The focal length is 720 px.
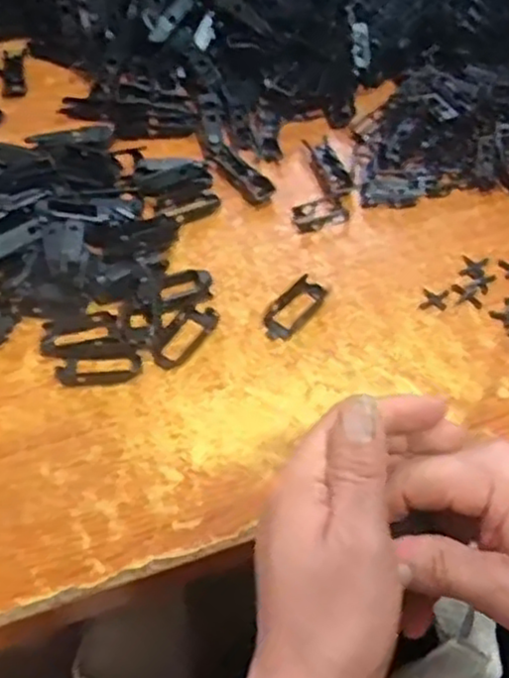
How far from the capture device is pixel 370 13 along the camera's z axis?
61.1 centimetres

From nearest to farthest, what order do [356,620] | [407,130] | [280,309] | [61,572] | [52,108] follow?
[356,620], [61,572], [280,309], [407,130], [52,108]

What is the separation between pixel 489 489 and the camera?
0.954 ft

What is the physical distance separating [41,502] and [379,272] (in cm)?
25.1

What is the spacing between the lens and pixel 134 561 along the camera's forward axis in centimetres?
36.9

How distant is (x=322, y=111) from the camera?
58.5 cm

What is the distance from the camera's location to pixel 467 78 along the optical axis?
58.1 centimetres

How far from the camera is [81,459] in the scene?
0.405 metres

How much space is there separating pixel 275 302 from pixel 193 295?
5.3cm

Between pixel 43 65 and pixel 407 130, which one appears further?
pixel 43 65

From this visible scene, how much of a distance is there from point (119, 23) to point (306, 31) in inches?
6.35

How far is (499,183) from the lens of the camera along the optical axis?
0.527m

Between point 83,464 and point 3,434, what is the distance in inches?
2.05

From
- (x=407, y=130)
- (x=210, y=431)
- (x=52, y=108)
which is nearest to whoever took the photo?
(x=210, y=431)

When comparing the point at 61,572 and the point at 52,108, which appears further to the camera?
the point at 52,108

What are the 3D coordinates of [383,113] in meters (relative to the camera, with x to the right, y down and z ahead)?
(0.104, -0.181, 0.569)

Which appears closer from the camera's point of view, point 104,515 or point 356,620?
point 356,620

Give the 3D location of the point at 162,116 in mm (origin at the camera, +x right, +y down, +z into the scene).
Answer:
(-74, -181, 584)

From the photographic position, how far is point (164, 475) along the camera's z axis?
398 millimetres

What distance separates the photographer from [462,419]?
413 mm

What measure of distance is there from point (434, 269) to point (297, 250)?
0.095 meters

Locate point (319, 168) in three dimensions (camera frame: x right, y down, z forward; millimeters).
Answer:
(50, -130, 544)

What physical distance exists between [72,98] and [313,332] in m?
0.312
